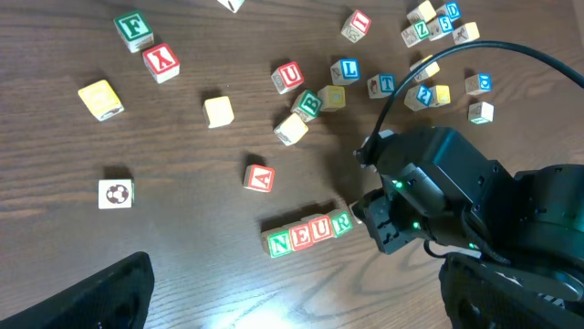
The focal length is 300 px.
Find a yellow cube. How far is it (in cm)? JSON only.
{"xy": [217, 111], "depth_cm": 36.0}
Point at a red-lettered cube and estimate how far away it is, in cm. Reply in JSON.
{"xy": [258, 181], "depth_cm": 37.4}
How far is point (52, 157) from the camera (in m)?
0.320
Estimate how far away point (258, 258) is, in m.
0.398
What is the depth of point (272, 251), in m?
0.377
